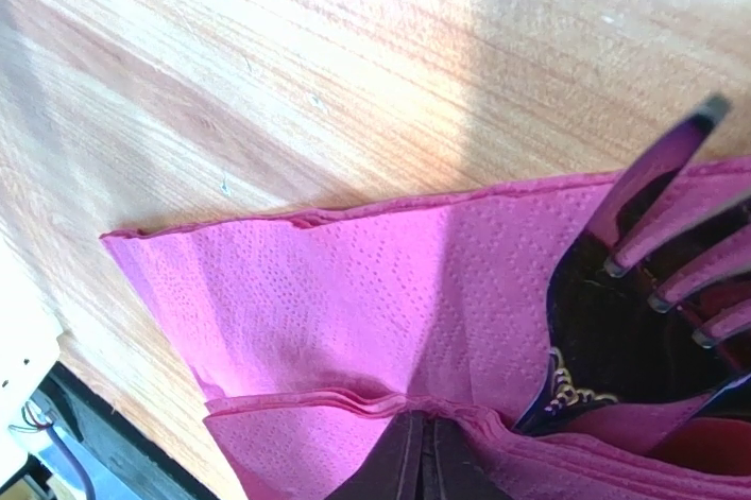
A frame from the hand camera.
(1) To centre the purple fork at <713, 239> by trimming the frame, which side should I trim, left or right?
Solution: left
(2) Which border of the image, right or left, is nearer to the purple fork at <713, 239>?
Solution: right
